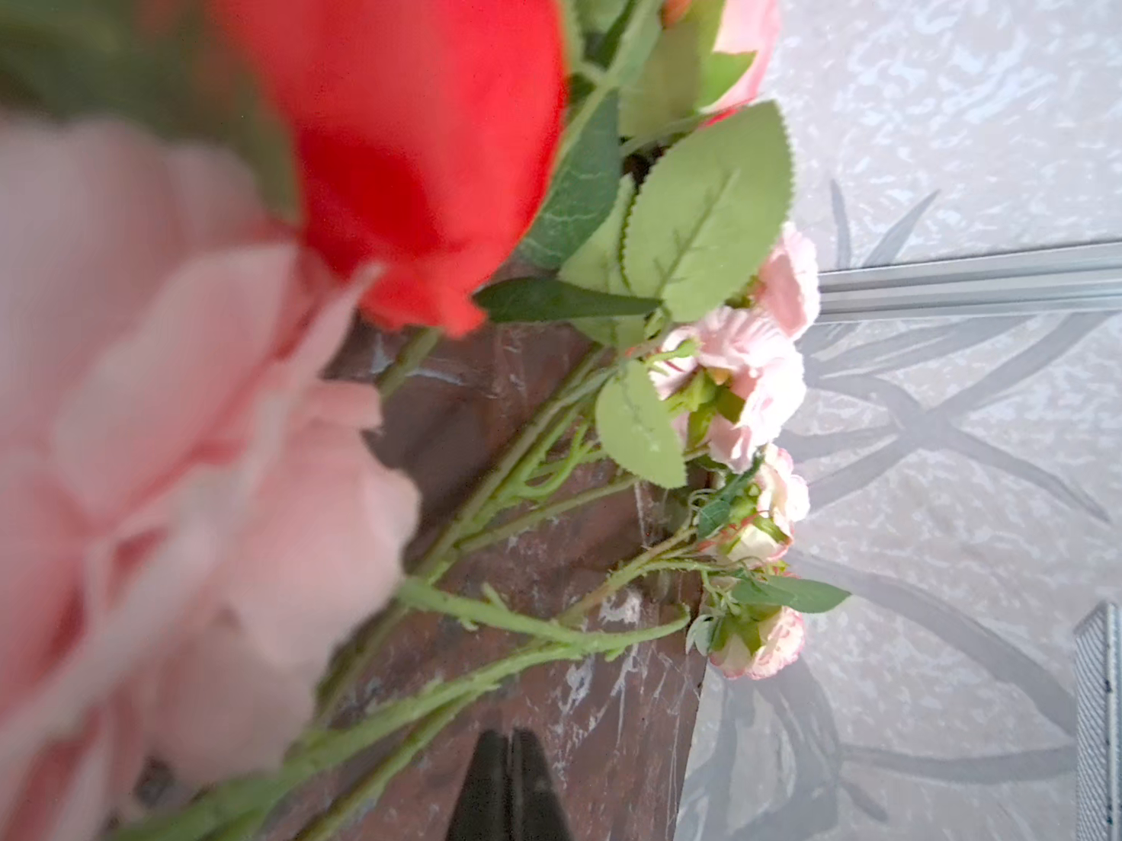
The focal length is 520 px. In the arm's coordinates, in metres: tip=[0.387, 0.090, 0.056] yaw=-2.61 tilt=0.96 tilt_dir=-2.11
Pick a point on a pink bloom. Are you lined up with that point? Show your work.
Pink bloom: at (788, 296)
Where the gripper would land if lowered straight down: (340, 678)
Offset right in the picture ≈ 0.203 m
Offset up in the picture ≈ 0.111 m
Picture right, in the arm's axes = (cos(yaw), sin(yaw)) = (cos(-2.61), sin(-2.61)) = (-0.862, -0.507)
Picture up, in the arm's axes = (-sin(yaw), cos(yaw)) = (0.507, -0.862)
Move = offset right * picture right + offset up * picture up = 0.203 * (-0.862, -0.507) + 0.111 * (0.507, -0.862) = (-0.119, -0.199) m
Target = tip + move = (0.387, 0.090) + (-0.119, -0.199) = (0.268, -0.109) m
Distance to move = sqrt((-0.119)^2 + (-0.199)^2) = 0.232 m
Lined up (within 0.02 m)? 0.232 >= 0.02, so no
